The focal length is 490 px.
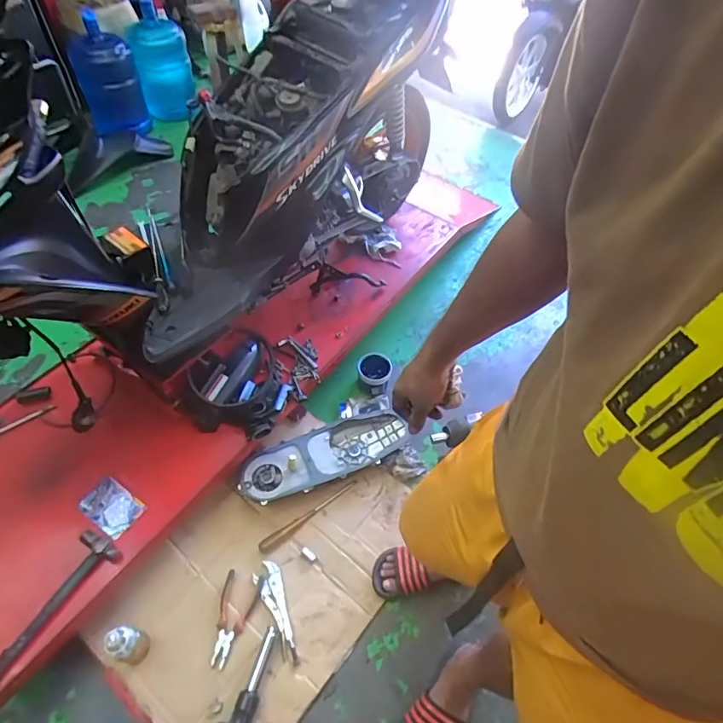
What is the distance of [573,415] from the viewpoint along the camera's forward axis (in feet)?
0.927

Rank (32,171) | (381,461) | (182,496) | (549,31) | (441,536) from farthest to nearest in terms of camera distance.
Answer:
(549,31)
(381,461)
(182,496)
(32,171)
(441,536)

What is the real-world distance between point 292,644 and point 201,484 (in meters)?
0.438

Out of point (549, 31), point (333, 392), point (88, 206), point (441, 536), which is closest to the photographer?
point (441, 536)

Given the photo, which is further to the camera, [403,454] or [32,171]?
[403,454]

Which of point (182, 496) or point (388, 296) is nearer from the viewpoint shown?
point (182, 496)

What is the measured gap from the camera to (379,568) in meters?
1.235

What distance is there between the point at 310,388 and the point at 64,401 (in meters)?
0.684

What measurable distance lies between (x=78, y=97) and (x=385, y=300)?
1765mm

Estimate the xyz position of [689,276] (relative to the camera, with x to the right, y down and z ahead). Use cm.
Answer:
(13.9, -3.6, 20.6)

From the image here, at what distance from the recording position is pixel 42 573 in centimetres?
109.1

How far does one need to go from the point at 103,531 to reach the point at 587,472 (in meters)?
1.169

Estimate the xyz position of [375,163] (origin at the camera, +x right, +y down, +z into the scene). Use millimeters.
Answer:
(41, -579, 1417)

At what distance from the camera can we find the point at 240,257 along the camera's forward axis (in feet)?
3.966

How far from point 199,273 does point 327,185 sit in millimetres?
395

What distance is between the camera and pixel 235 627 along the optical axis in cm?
114.5

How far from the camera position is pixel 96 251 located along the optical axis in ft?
3.461

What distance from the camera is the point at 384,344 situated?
1.693m

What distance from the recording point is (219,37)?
2051 millimetres

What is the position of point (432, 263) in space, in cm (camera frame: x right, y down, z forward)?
(26.2, -36.3, 178.9)

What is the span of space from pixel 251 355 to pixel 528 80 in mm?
2055

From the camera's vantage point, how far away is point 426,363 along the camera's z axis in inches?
24.63

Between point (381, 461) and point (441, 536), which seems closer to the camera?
point (441, 536)
